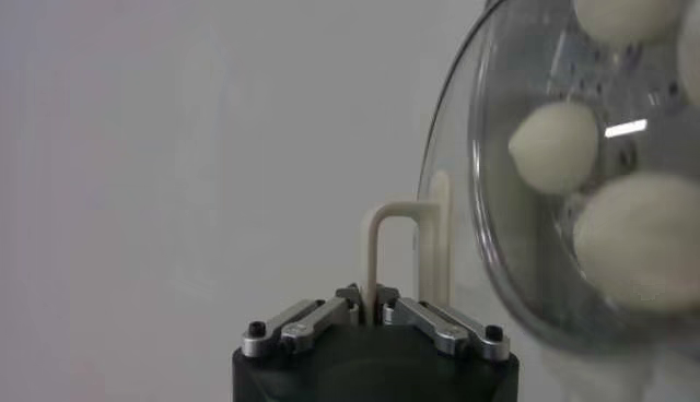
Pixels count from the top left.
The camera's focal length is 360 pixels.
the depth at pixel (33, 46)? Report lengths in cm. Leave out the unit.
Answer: 54.1
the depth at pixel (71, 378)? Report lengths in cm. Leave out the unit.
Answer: 52.2
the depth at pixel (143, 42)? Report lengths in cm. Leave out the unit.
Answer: 53.9
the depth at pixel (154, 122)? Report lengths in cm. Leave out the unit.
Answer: 53.8
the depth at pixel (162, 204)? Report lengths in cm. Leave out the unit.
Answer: 53.4
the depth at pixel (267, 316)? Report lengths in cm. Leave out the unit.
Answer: 52.8
